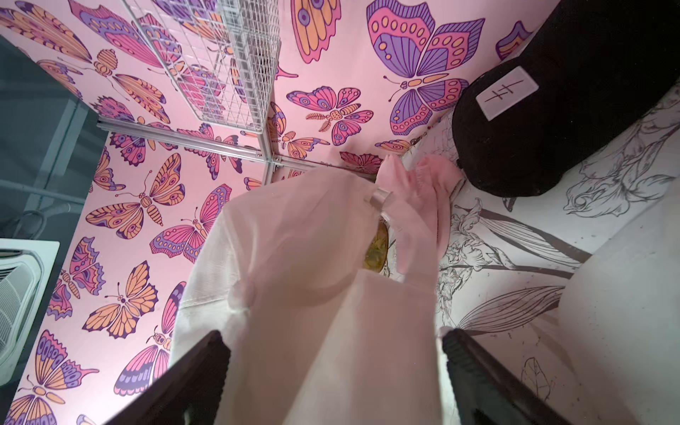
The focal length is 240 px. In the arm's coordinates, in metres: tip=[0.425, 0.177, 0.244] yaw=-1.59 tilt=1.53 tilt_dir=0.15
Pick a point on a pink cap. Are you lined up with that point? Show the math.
Pink cap: pixel (424, 195)
Spot straight below the gripper: right of the image
Gap right in the image ≈ -0.091 m
Gap up in the image ≈ 0.300 m
Image right, in the arm's axes = (cos(yaw), sin(yaw)) = (cos(-1.59), sin(-1.59)) = (-0.019, -1.000)
Image up, in the arm's axes = (-sin(yaw), cos(yaw)) = (1.000, -0.019)
Move = gap right × image right + gap up × image up = -0.091 × (-0.019, -1.000) + 0.300 × (1.000, -0.019) = (0.302, 0.085) m
New position = tip + move = (0.425, 0.177) + (0.302, 0.085) = (0.727, 0.262) m
Length of the move = √(0.302² + 0.085²) = 0.314 m
Lined up (within 0.02 m)? 0.314 ≥ 0.02, so no
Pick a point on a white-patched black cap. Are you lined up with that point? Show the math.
White-patched black cap: pixel (534, 120)
Spot straight below the gripper: right of the image
Gap right in the image ≈ 0.068 m, ignoring height (the point only appears left of the landing spot because of the viewpoint)
Gap up in the image ≈ 0.193 m
Image right, in the arm's axes = (cos(yaw), sin(yaw)) = (cos(-1.59), sin(-1.59)) = (-0.019, -1.000)
Image up, in the arm's axes = (-sin(yaw), cos(yaw)) = (1.000, -0.019)
Move = gap right × image right + gap up × image up = 0.068 × (-0.019, -1.000) + 0.193 × (1.000, -0.019) = (0.192, -0.072) m
New position = tip + move = (0.425, 0.177) + (0.192, -0.072) = (0.617, 0.105) m
Length of the move = √(0.192² + (-0.072)²) = 0.205 m
Lined up (within 0.02 m)? 0.205 ≥ 0.02, so no
